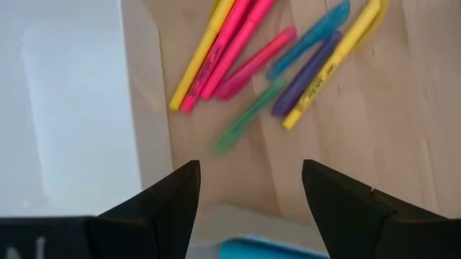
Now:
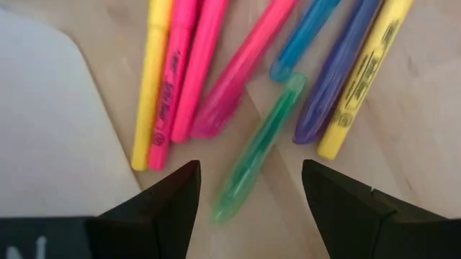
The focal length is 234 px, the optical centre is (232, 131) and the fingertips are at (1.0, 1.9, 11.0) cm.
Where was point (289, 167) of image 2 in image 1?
[263, 129]
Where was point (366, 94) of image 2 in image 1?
[314, 97]
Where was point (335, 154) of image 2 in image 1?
[291, 126]
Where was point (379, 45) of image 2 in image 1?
[324, 74]
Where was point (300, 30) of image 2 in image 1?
[287, 56]
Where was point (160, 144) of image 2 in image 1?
[193, 96]
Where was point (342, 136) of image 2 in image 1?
[297, 116]
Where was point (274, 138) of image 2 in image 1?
[260, 109]
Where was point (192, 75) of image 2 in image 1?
[225, 61]
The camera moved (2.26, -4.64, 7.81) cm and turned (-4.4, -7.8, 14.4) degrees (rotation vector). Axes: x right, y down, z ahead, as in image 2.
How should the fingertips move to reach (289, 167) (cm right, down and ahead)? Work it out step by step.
Same point in image 1: (263, 129)
Lens distortion: small
Without the rotation = (263, 129) rotated by (4.4, 7.8, -14.4) degrees = (292, 99)
Disparity in y = 99 − 167 = -68 px
Pixels from centre = 99 − 131 = -32 px
Depth = (focal length × move down − pixels from centre × move ahead) ÷ disparity = (234 × (-4.64) − (-32) × 7.81) ÷ (-68) = (-1085.76 − (-249.92)) ÷ (-68) = -835.84 ÷ (-68) = 12.3 cm
Right of the camera = (x − centre x) × depth ÷ focal length = (289 − 232) × 12.3 ÷ 234 = 3.0 cm
Down from the camera = (y − centre y) × depth ÷ focal length = (167 − 131) × 12.3 ÷ 234 = 1.9 cm
Offset = (right, down, depth) − fingertips = (3.0, 1.9, 12.3) − (1.0, 1.9, 11.0) = (2.0, 0.0, 1.3) cm
If I closed now, would that point be between the fingertips? maybe
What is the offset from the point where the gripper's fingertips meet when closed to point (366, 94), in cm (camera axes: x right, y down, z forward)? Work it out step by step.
Same point in image 1: (314, 97)
Lens distortion: small
Without the rotation = (314, 97) rotated by (4.4, 7.8, -14.4) degrees = (339, 51)
Disparity in y = 51 − 94 = -43 px
Pixels from centre = 51 − 131 = -80 px
Depth = (focal length × move down − pixels from centre × move ahead) ÷ disparity = (234 × (-4.64) − (-80) × 7.81) ÷ (-43) = (-1085.76 − (-624.8)) ÷ (-43) = -460.96 ÷ (-43) = 10.7 cm
Right of the camera = (x − centre x) × depth ÷ focal length = (366 − 232) × 10.7 ÷ 234 = 6.1 cm
Down from the camera = (y − centre y) × depth ÷ focal length = (94 − 131) × 10.7 ÷ 234 = -1.7 cm
Offset = (right, down, depth) − fingertips = (6.1, -1.7, 10.7) − (1.0, 1.9, 11.0) = (5.1, -3.6, -0.3) cm
If I closed now, would that point be between the fingertips? no
